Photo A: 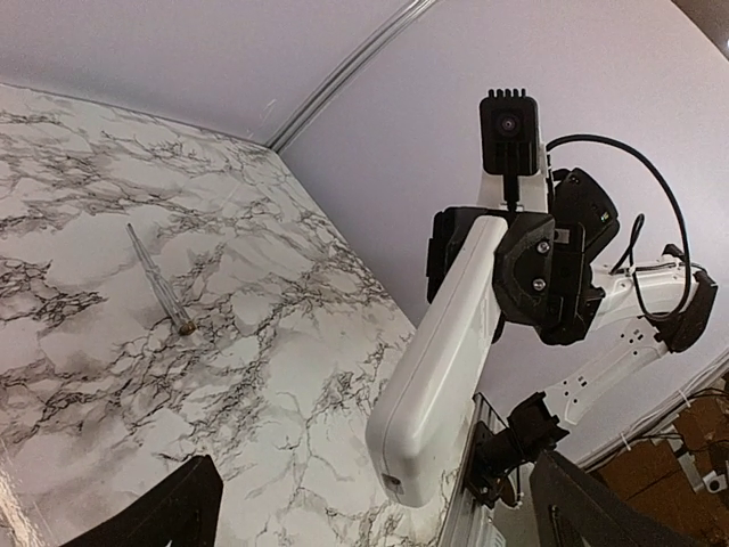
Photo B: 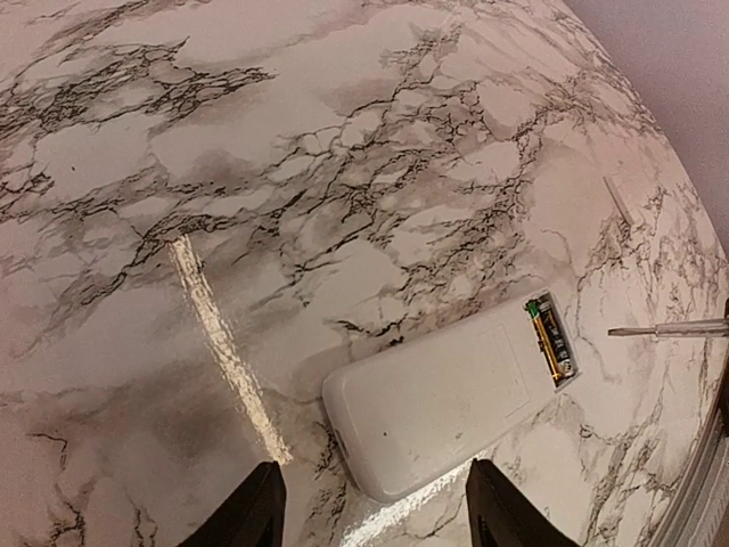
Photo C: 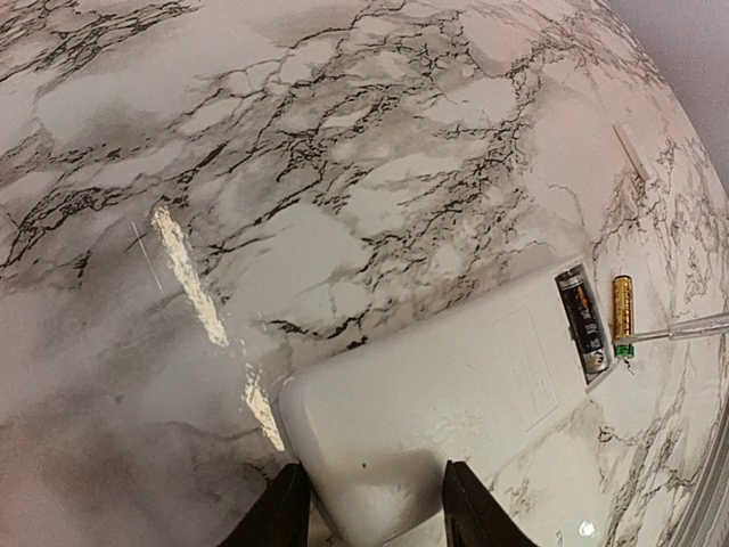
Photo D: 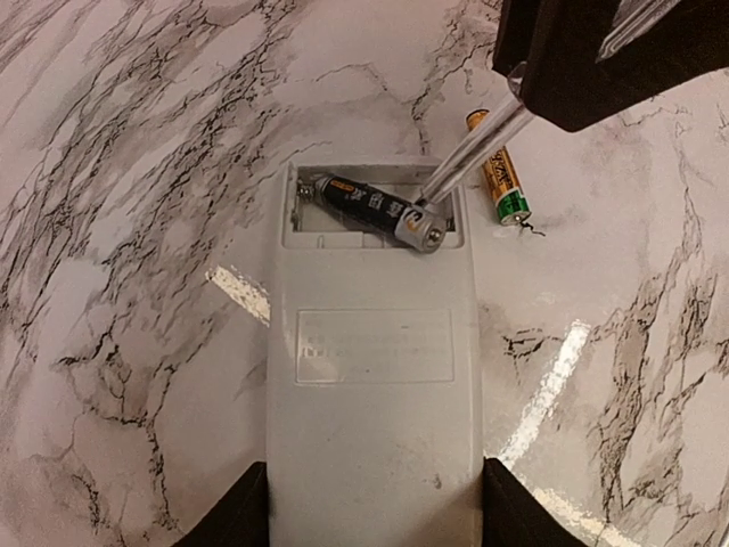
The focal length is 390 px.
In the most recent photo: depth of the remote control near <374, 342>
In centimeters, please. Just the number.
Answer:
9.1
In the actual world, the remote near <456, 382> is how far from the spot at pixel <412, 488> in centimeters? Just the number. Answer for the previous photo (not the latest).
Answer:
3.2
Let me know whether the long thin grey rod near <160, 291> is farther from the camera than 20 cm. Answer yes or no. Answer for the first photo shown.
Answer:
yes
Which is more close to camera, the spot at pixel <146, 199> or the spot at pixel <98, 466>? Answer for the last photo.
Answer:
spot at pixel <98, 466>
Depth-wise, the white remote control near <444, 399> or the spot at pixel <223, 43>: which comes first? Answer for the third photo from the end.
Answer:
white remote control near <444, 399>
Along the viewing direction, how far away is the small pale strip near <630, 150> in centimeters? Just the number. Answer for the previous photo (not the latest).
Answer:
23.0
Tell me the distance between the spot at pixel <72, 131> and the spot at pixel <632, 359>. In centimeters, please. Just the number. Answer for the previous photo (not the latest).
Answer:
26.5
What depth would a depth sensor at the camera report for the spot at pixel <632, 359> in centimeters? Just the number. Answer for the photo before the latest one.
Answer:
17.0
